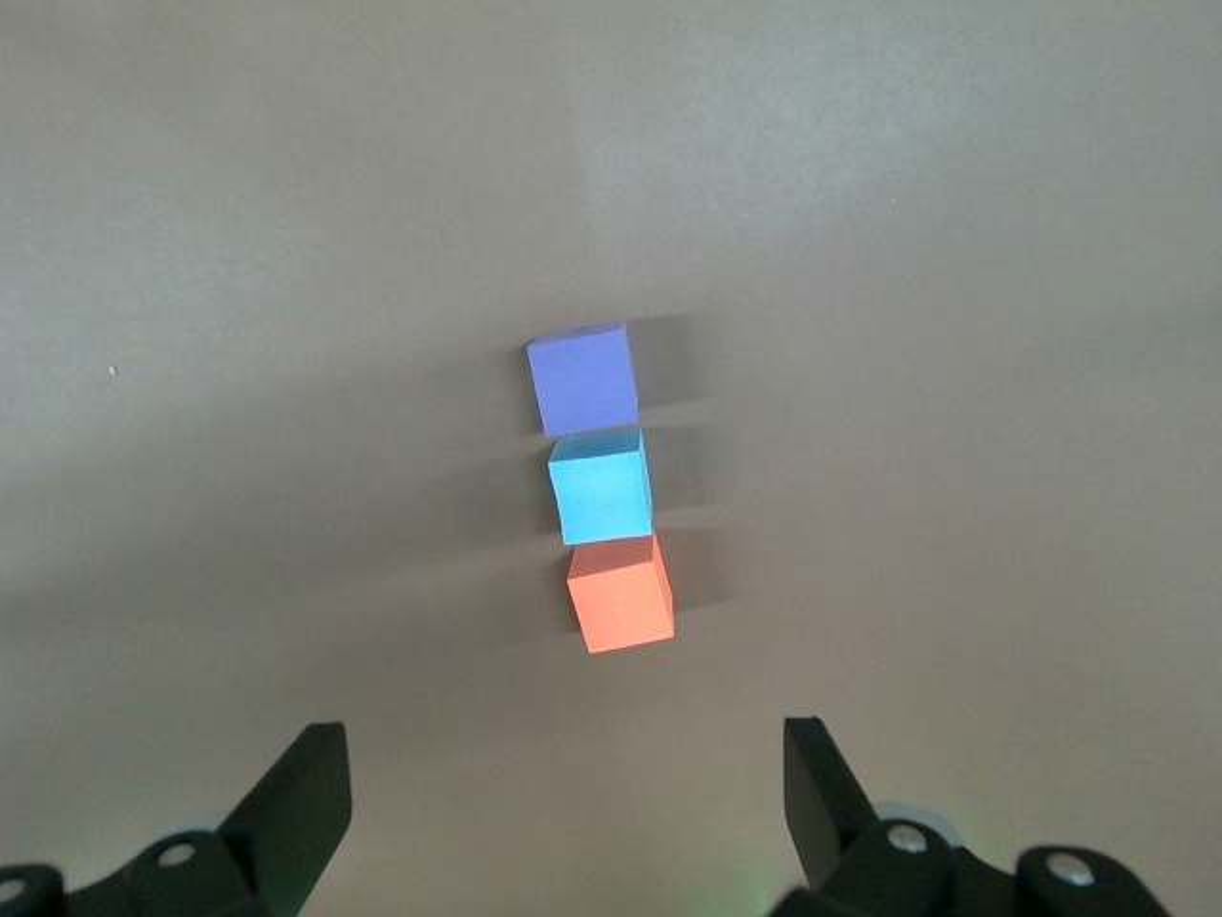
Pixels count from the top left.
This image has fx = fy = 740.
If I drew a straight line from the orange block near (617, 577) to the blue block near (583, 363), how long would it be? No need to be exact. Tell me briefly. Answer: About 15 centimeters.
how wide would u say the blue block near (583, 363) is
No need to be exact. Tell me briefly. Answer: About 6 centimeters.
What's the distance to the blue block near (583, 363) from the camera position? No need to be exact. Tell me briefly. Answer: Estimated at 46 centimeters.
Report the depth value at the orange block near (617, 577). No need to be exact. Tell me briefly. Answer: That's 51 centimeters.
